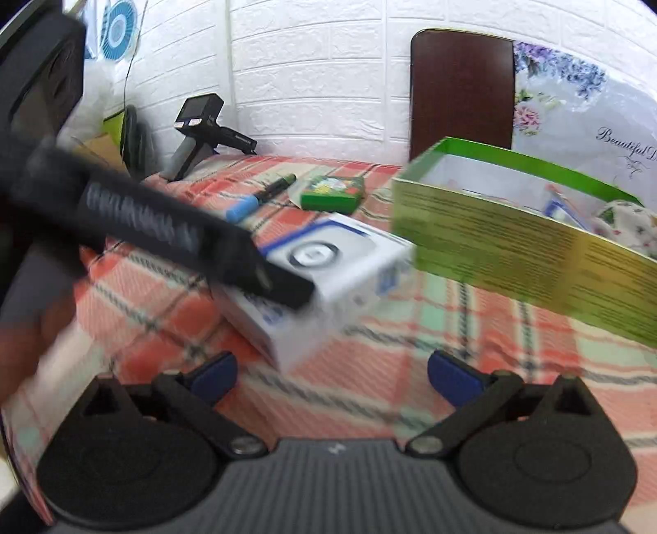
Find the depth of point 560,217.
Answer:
19.0 cm
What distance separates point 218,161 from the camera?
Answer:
52.8 cm
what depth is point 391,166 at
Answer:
47.1 cm
